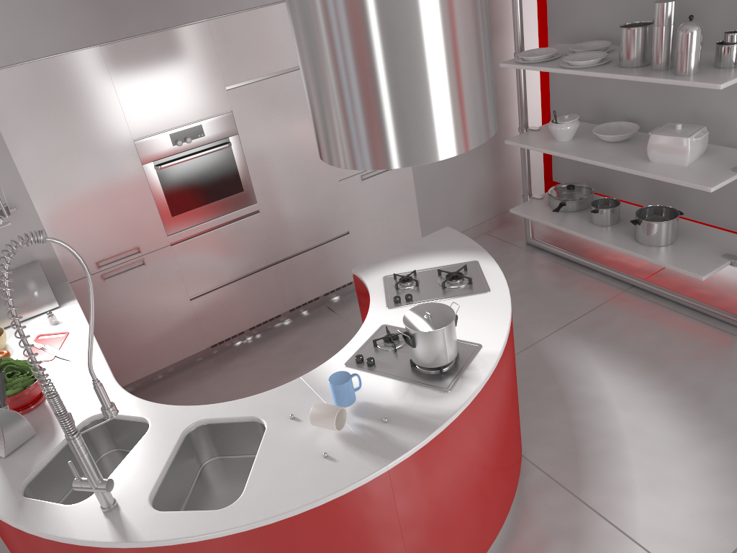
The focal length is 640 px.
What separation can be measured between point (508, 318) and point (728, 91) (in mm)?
2065

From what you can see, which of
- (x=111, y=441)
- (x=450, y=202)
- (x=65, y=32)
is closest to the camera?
(x=111, y=441)

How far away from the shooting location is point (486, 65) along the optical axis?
2017mm

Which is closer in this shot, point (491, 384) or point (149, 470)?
point (149, 470)

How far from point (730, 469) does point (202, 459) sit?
225 centimetres

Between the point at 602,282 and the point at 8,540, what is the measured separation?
360cm

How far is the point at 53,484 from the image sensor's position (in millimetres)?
2307

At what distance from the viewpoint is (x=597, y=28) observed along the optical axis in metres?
4.04

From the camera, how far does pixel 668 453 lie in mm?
2935

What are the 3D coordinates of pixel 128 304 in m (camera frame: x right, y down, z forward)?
(-1.45, 0.17, 3.85)

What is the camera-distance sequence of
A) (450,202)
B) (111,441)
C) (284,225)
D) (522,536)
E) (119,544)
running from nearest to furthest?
1. (119,544)
2. (111,441)
3. (522,536)
4. (284,225)
5. (450,202)

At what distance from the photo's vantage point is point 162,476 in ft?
6.92

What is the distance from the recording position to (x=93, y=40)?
129 inches

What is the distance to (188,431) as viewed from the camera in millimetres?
2300

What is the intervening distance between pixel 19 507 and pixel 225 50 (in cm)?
260

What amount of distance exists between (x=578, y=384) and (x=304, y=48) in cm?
236

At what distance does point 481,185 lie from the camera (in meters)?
5.05

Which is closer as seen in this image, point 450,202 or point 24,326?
point 24,326

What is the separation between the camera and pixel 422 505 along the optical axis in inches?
83.9

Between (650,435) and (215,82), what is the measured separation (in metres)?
2.99

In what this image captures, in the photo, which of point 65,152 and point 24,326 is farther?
point 65,152

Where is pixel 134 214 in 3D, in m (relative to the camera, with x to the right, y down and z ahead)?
(-1.35, -0.36, 3.69)

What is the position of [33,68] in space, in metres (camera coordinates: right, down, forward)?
(-1.67, -1.04, 3.19)
